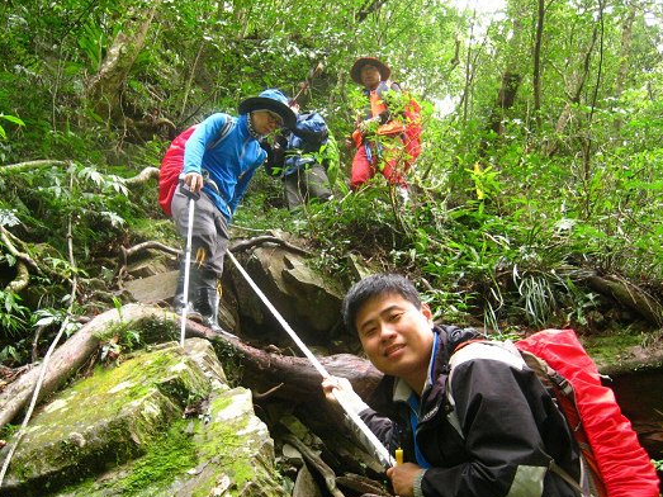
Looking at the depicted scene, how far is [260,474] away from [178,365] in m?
1.29

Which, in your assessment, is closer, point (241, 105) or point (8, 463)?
point (8, 463)

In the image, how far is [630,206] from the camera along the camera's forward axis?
22.0ft

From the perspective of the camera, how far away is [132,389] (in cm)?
328

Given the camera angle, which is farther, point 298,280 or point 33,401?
point 298,280

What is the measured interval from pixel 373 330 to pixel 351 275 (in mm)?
4219

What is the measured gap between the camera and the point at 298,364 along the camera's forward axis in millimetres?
5048

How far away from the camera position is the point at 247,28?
35.1ft

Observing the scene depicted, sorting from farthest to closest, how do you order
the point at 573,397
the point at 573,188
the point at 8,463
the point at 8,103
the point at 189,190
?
the point at 573,188
the point at 8,103
the point at 189,190
the point at 8,463
the point at 573,397

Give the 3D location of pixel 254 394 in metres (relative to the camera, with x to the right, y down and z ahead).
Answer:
(-0.75, 1.41, 4.94)

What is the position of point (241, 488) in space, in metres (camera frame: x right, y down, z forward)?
(-0.42, 1.12, 2.37)

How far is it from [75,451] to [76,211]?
13.0 feet

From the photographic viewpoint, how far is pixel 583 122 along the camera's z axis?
8.20 m

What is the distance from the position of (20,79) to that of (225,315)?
13.2 ft

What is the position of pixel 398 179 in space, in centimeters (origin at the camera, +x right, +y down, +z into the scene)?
(83, -86, 681)

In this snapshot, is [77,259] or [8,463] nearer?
[8,463]

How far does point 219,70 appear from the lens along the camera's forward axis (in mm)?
9673

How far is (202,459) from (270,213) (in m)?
6.31

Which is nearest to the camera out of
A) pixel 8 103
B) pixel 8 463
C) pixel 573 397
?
pixel 573 397

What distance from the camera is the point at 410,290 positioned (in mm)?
2473

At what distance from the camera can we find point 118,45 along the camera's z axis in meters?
8.21

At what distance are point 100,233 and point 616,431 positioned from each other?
6188 millimetres

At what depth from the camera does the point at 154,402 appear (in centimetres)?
312
